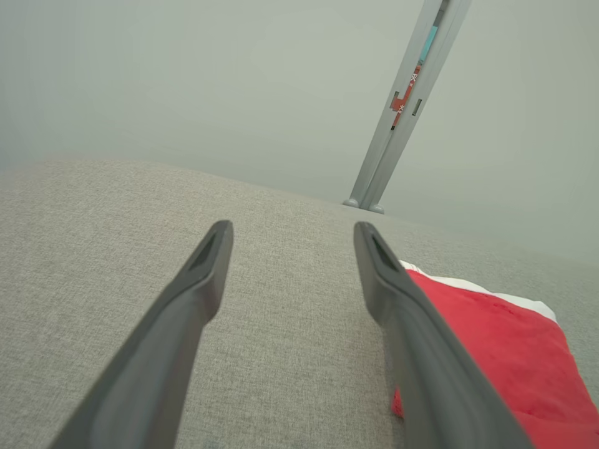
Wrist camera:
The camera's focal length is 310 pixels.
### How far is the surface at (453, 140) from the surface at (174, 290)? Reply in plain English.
Taking depth into account, the surface at (453, 140) and the surface at (174, 290) are 73.4 centimeters apart.

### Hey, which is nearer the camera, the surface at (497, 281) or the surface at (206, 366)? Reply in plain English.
For the surface at (497, 281) versus the surface at (206, 366), closer to the camera is the surface at (206, 366).

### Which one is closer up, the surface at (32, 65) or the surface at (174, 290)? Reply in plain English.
Of the surface at (32, 65) and the surface at (174, 290), the camera is closer to the surface at (174, 290).

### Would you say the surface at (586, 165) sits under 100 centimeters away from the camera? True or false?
true

